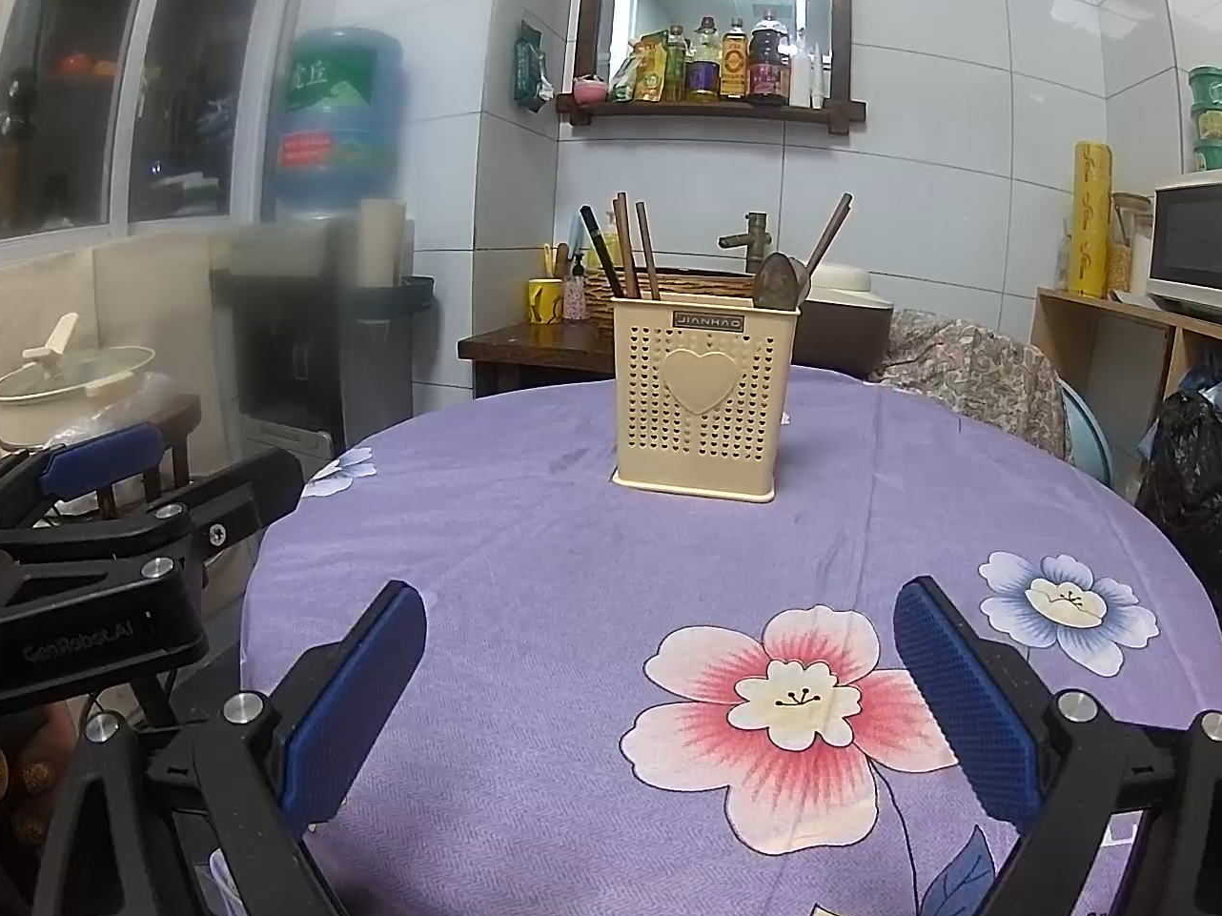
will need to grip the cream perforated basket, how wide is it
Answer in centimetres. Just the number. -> 12.9
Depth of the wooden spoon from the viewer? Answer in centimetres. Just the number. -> 42.9
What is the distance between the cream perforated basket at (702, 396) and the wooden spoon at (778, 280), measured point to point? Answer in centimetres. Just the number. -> 10.6
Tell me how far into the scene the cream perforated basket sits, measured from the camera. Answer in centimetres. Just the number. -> 44.8
